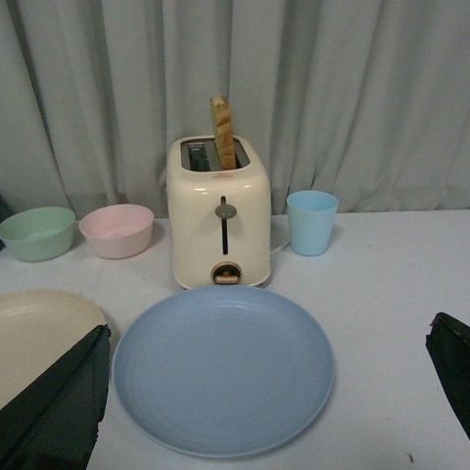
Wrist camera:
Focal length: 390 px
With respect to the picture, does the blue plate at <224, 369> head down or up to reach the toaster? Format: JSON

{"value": "up"}

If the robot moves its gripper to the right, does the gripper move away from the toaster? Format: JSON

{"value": true}

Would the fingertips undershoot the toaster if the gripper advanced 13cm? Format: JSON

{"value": true}

